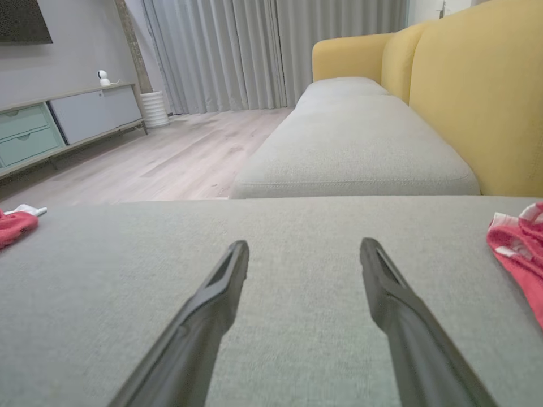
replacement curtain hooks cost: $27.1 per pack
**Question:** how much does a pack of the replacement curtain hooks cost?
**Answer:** $27.1 per pack

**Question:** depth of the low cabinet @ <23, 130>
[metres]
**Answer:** Looks like 1.93 m.

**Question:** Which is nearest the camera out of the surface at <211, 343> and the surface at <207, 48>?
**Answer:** Going with the surface at <211, 343>.

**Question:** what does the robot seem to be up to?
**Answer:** it's probably about to handle or tidy the red and white cloth items, though it isn't holding anything yet.

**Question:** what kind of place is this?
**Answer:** it looks like a living room with a grey and yellow sofa.

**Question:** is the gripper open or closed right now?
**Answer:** it's open

